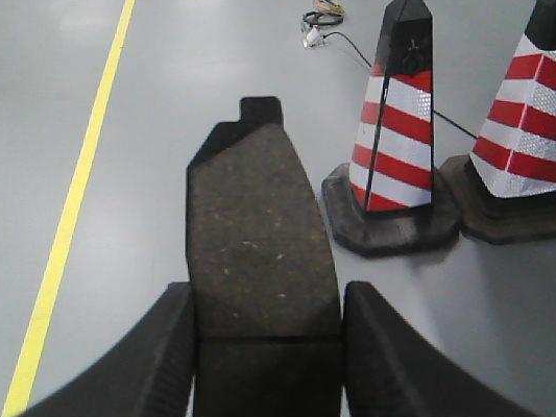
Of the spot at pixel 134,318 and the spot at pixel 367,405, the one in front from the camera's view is the spot at pixel 367,405.
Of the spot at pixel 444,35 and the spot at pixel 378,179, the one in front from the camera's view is the spot at pixel 378,179.
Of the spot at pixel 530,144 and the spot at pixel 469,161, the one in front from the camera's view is the spot at pixel 530,144.
